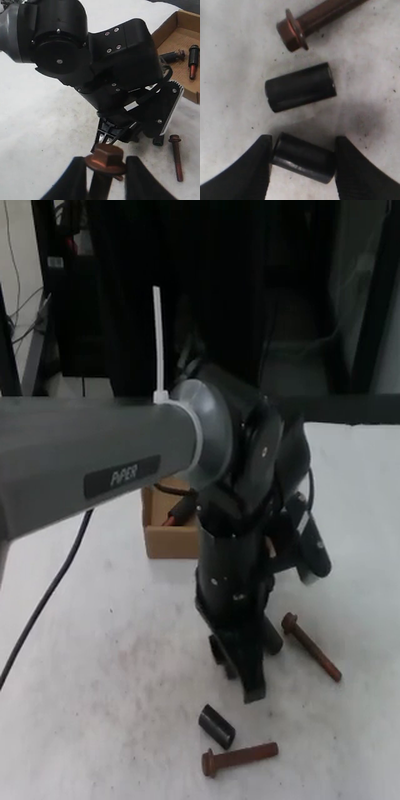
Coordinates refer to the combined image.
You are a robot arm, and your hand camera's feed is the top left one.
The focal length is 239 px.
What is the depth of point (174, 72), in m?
0.482
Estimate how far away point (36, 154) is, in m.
0.492
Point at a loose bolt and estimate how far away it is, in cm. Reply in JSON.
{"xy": [176, 157], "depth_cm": 39.3}
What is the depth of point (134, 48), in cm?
24.3
